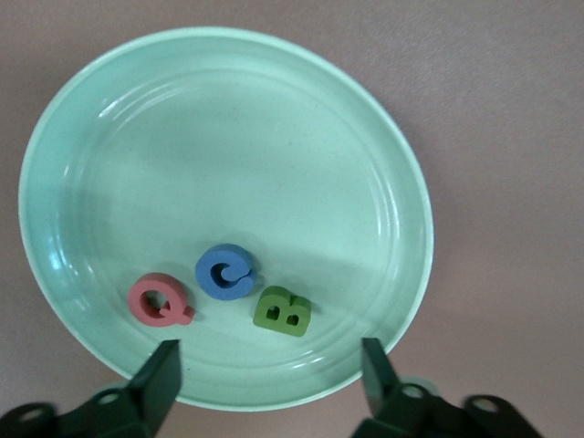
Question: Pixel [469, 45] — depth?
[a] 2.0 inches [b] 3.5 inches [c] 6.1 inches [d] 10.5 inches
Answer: c

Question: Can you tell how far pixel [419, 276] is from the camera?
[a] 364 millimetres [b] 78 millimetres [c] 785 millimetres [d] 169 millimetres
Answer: d

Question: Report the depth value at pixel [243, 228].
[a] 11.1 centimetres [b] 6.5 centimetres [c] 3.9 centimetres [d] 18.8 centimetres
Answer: d

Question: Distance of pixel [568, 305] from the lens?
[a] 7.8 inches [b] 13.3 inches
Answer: a

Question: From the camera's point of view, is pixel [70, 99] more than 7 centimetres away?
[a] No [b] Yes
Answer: b

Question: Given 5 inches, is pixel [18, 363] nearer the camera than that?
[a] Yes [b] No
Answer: b

